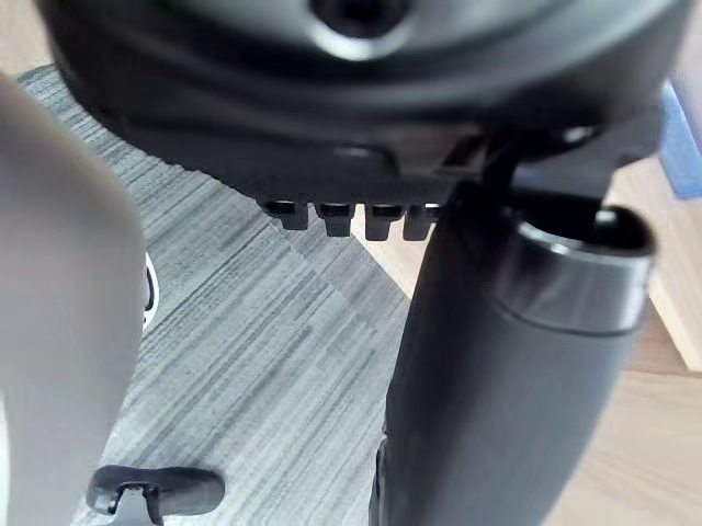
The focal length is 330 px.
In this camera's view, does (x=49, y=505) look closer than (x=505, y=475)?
No

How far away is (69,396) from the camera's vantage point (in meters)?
0.11

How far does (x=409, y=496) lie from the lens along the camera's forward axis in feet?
0.22

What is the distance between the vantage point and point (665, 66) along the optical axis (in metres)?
0.04

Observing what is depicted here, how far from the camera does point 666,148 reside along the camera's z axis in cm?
36.7

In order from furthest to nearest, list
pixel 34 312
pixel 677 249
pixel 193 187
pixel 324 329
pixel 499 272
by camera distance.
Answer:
pixel 324 329
pixel 193 187
pixel 677 249
pixel 34 312
pixel 499 272

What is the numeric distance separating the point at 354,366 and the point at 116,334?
586 mm

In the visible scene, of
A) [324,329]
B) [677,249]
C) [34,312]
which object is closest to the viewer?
[34,312]

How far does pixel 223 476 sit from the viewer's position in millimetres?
555

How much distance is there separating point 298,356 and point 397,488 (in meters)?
0.58

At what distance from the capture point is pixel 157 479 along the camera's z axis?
50.0cm

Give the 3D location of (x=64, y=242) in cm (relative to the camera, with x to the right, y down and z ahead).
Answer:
(-9.7, -1.2, 10.4)

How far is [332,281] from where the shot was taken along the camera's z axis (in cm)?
67.3

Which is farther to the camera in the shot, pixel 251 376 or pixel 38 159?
pixel 251 376

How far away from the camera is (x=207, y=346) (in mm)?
555

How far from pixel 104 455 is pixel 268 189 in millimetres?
615

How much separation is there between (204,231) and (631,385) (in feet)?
2.37

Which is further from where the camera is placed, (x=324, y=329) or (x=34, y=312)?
(x=324, y=329)

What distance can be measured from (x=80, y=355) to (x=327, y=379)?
57.3 centimetres

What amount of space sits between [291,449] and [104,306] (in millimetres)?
582

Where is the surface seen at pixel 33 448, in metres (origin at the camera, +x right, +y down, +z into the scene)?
(-0.100, 0.051, 0.096)

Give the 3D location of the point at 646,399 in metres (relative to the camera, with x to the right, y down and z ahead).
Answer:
(0.404, 0.171, 0.466)

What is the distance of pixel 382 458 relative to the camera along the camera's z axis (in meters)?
0.09
